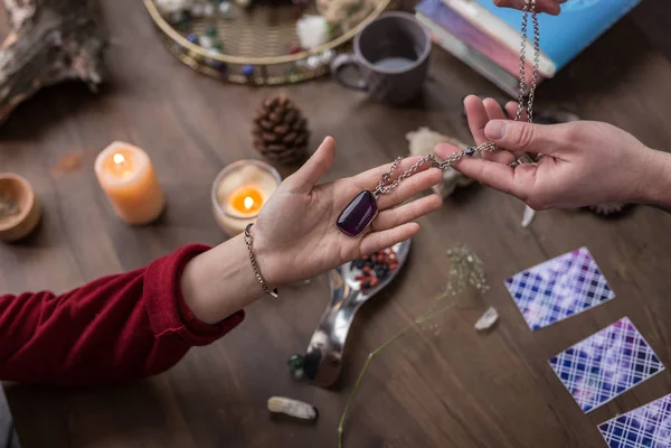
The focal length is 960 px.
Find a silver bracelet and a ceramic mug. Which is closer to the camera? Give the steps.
Silver bracelet: at (256, 267), depth ~ 91.8 cm
Ceramic mug: at (387, 58), depth ~ 108.5 cm
Compare the depths: 91.8 < 108.5
Closer to the camera: silver bracelet
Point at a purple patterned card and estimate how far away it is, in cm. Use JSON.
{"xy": [606, 364], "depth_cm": 94.6}
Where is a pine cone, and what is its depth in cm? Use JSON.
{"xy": [281, 130], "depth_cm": 101.4}
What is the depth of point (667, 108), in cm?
106.2
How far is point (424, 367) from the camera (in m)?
0.95
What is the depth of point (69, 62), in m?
1.08
